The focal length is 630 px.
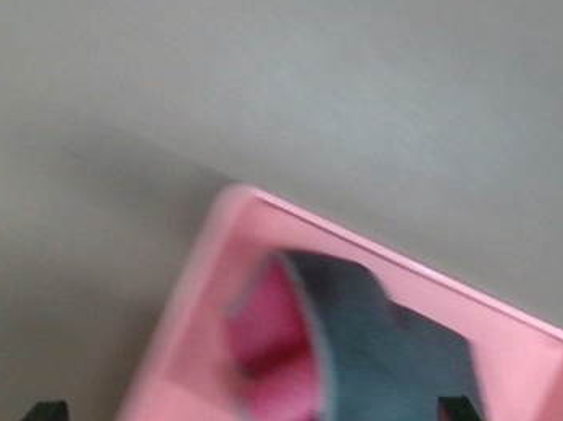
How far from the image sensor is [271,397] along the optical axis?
0.353 metres

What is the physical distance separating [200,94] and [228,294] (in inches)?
5.09

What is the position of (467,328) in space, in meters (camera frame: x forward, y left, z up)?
(0.403, -0.120, -0.076)

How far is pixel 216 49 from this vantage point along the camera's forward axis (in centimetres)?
39.4

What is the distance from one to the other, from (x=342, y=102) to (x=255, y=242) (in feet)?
0.345

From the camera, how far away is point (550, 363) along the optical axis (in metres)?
0.402

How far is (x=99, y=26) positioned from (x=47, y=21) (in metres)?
0.034

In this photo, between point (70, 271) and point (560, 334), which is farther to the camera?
point (70, 271)

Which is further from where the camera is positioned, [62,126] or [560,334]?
[62,126]

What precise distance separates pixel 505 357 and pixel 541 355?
0.023m

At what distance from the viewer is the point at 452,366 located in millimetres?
375

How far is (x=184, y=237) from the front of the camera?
1.332ft

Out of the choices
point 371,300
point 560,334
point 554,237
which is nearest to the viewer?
point 560,334

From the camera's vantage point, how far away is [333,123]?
394mm

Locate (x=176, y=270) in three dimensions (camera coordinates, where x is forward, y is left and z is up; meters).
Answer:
(0.408, 0.068, -0.038)

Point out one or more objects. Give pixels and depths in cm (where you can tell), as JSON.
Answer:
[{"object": "cloth", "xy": [365, 365], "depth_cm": 34.9}, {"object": "bin", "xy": [455, 289]}]

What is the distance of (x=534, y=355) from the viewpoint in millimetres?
402

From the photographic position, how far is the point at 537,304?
39.9 centimetres
